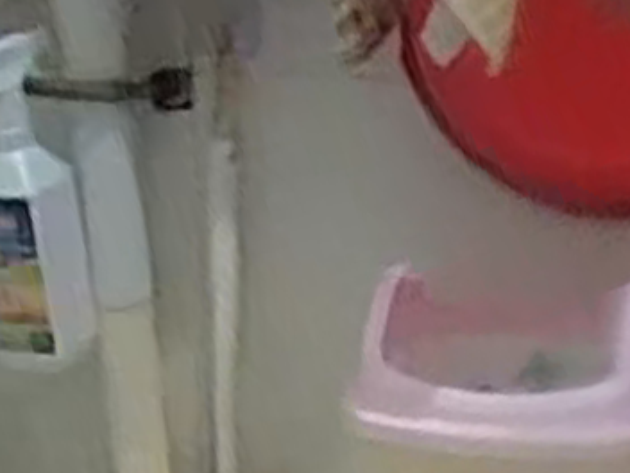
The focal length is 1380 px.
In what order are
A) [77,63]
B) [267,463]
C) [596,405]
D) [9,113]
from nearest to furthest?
[596,405]
[9,113]
[77,63]
[267,463]

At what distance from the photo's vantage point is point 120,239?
1.13 metres

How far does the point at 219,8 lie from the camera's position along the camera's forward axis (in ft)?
3.21

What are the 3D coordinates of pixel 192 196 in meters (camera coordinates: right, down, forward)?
(-0.099, -0.032, 1.142)

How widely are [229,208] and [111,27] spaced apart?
0.605 ft

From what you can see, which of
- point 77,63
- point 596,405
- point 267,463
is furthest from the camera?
point 267,463

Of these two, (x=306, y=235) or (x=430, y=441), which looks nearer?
(x=430, y=441)

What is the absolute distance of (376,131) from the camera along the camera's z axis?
115.1 centimetres

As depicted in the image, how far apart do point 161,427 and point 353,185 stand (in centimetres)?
26.7

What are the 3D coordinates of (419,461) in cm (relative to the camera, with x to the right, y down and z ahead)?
(7.1, 15.2, 92.7)

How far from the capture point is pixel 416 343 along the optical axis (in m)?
1.06

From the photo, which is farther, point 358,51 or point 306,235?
point 306,235

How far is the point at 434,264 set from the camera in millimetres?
1324

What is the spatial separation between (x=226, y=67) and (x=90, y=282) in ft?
0.65

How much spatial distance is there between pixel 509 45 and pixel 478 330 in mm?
307

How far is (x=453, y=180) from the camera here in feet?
4.10

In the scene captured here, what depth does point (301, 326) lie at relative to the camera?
4.093 ft

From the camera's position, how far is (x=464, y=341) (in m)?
1.08

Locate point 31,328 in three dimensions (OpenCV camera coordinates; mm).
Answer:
(-210, 69, 1052)

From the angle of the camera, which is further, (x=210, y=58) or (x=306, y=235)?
(x=306, y=235)

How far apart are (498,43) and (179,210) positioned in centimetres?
40.7

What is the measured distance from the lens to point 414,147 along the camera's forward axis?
47.28 inches

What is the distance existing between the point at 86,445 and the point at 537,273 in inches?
19.63
